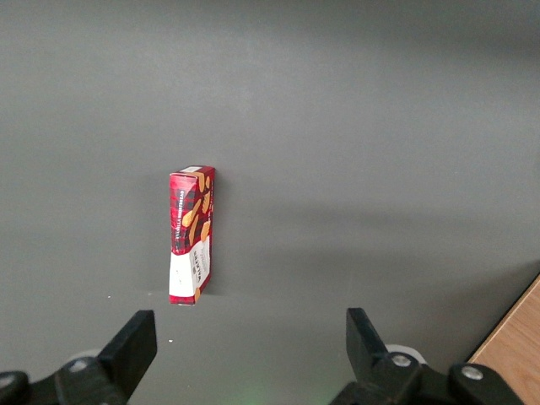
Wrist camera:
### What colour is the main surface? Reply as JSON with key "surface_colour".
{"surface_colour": "grey"}

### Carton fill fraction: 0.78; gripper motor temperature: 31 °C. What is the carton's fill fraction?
0.78

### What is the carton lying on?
A plain grey surface

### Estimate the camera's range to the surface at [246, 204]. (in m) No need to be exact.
0.54m

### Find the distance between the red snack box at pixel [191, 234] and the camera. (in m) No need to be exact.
0.46m

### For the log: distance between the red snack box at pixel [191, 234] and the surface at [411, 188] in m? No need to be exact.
0.36m

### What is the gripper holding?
The gripper isn't holding anything.

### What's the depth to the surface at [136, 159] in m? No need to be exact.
0.52m

